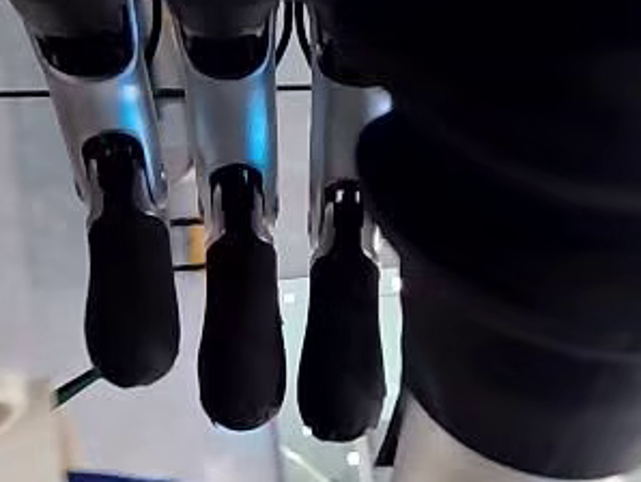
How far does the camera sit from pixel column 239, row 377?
~12.6 centimeters
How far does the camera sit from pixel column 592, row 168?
~8.3 centimeters
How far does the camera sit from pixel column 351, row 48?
~8.2 centimeters
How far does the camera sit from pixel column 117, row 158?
~12.3 centimeters
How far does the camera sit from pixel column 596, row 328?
~7.8 centimeters
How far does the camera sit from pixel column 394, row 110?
~9.0 centimeters
